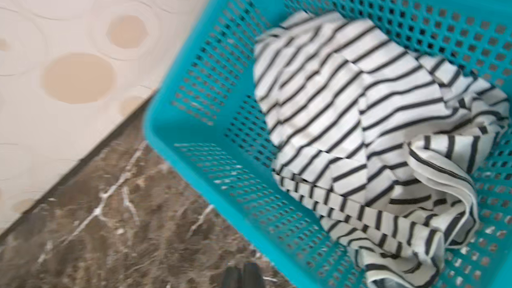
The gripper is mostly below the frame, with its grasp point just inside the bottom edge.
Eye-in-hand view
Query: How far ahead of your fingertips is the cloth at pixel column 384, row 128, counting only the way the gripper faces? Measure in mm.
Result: Estimated 205 millimeters.
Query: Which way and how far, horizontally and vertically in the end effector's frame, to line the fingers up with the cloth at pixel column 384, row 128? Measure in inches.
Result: Go 6.2 inches right and 2.2 inches down.
